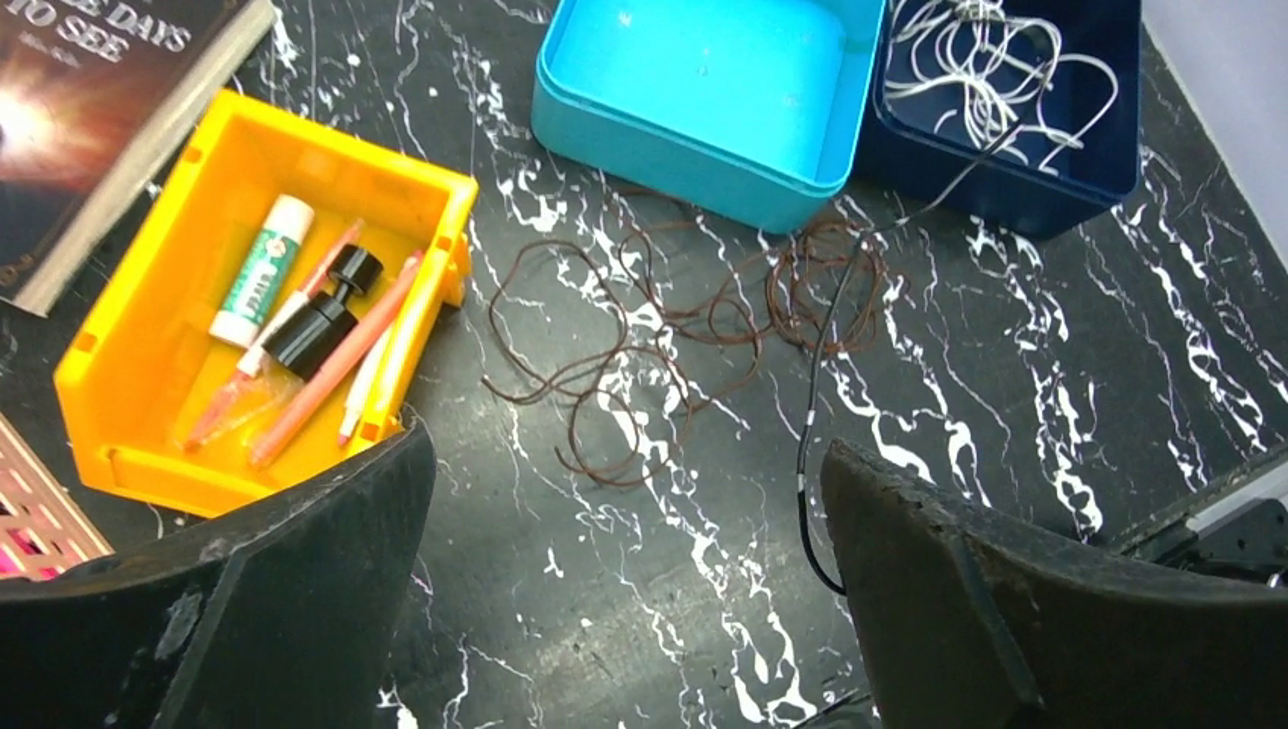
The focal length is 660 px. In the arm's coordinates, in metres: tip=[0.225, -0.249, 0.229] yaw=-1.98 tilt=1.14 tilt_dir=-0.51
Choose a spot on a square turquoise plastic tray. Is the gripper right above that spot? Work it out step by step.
Square turquoise plastic tray: pixel (699, 94)
Spot straight below the gripper: (538, 502)
Error right in the picture ≈ 0.093 m
Error up in the picture ≈ 0.260 m
Picture right, in the arm's axes = (cos(yaw), sin(yaw)) = (cos(-1.98), sin(-1.98)) = (-0.398, -0.917)
Picture up, in the arm's axes = (-sin(yaw), cos(yaw)) = (0.917, -0.398)
Move = error right * picture right + error up * picture up = 0.093 * (-0.398, -0.917) + 0.260 * (0.917, -0.398) = (0.201, -0.189) m
Goal = tip + move = (0.225, -0.249) + (0.201, -0.189) = (0.426, -0.438) m
Length of the move = sqrt(0.201^2 + (-0.189)^2) = 0.276 m
Lined up (within 0.02 m)? 0.276 >= 0.02, so no
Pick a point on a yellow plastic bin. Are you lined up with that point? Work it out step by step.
Yellow plastic bin: pixel (145, 368)
Spot straight below the gripper: (538, 502)
Error right in the picture ≈ -0.178 m
Error up in the picture ≈ 0.053 m
Picture right, in the arm's axes = (cos(yaw), sin(yaw)) = (cos(-1.98), sin(-1.98)) = (-0.398, -0.917)
Picture up, in the arm's axes = (-sin(yaw), cos(yaw)) = (0.917, -0.398)
Move = error right * picture right + error up * picture up = -0.178 * (-0.398, -0.917) + 0.053 * (0.917, -0.398) = (0.119, 0.142) m
Goal = tip + move = (0.225, -0.249) + (0.119, 0.142) = (0.344, -0.107) m
Length of the move = sqrt(0.119^2 + 0.142^2) = 0.185 m
Lined up (within 0.02 m)? 0.185 >= 0.02, so no
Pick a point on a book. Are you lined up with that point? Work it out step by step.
Book: pixel (119, 67)
Spot straight below the gripper: (538, 502)
Error right in the picture ≈ -0.230 m
Error up in the picture ≈ 0.221 m
Picture right, in the arm's axes = (cos(yaw), sin(yaw)) = (cos(-1.98), sin(-1.98)) = (-0.398, -0.917)
Picture up, in the arm's axes = (-sin(yaw), cos(yaw)) = (0.917, -0.398)
Move = error right * picture right + error up * picture up = -0.230 * (-0.398, -0.917) + 0.221 * (0.917, -0.398) = (0.294, 0.123) m
Goal = tip + move = (0.225, -0.249) + (0.294, 0.123) = (0.519, -0.126) m
Length of the move = sqrt(0.294^2 + 0.123^2) = 0.319 m
Lined up (within 0.02 m)? 0.319 >= 0.02, so no
